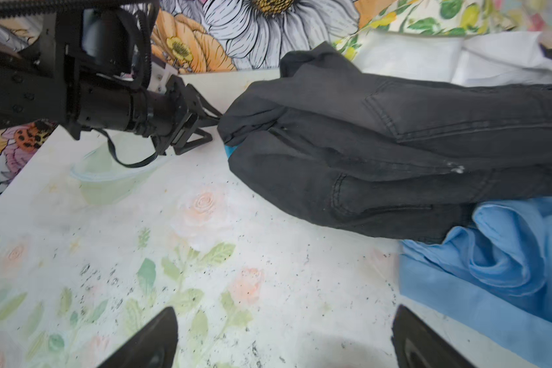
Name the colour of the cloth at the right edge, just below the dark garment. Light blue
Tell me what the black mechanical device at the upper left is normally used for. It looks like a robotic gripper, which is normally used for grasping and moving objects.
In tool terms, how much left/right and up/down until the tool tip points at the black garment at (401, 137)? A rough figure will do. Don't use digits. Right: twelve centimetres, up: four centimetres
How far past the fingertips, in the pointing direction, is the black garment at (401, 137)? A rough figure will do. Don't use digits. Fifteen centimetres
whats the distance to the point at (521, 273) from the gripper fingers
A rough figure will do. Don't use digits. Twenty-three centimetres
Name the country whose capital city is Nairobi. Nairobi is the capital of Kenya.
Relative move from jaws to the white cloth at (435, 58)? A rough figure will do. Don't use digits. Right: nineteen centimetres, up: ten centimetres, forward: twenty-four centimetres
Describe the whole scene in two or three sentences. Several pieces of fabric, including a dark folded garment and a blue cloth, lie on a pale surface with a faded floral pattern. Brightly patterned floral fabric runs along the back. A black robotic gripper arm reaches in from the upper left, and two dark, blurry fingertips show at the bottom edge.
